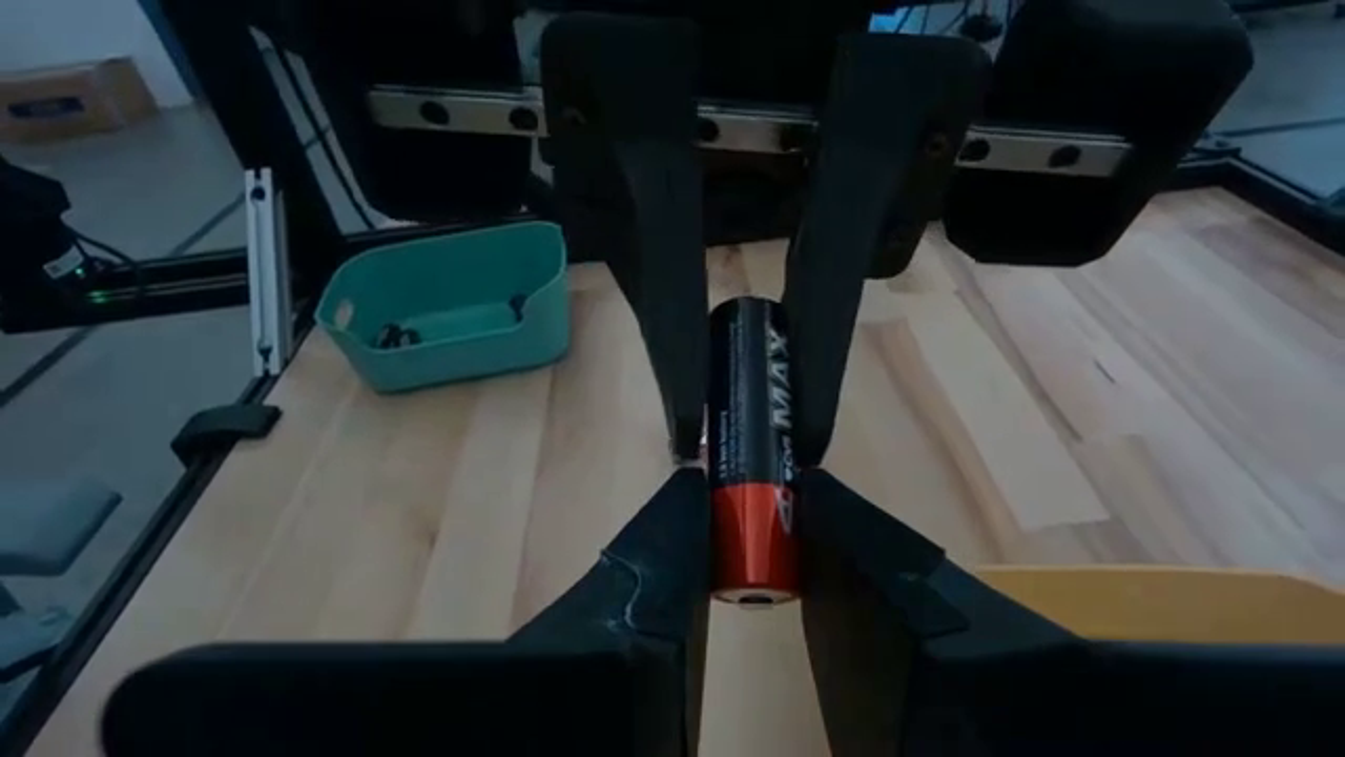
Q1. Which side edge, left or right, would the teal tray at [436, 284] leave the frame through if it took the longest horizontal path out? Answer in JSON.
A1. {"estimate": "right"}

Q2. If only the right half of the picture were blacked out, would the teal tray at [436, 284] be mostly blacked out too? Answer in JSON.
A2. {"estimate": "no"}

